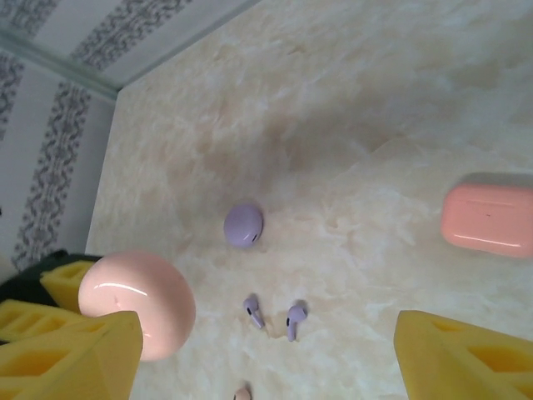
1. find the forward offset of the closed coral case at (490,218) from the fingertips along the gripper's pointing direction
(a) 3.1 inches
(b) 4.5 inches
(b)
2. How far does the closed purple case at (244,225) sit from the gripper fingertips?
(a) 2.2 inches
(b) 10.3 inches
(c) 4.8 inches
(b)
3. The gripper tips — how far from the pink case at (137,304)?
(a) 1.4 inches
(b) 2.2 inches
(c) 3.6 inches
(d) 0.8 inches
(b)
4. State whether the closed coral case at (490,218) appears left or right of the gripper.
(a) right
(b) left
(a)
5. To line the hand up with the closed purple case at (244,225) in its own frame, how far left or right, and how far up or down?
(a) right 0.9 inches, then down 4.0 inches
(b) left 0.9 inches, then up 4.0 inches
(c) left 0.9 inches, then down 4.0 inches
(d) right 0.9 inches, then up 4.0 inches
(c)
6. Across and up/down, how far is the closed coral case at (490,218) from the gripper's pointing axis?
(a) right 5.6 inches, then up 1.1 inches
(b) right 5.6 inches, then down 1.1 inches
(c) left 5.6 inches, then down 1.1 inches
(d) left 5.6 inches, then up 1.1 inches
(b)
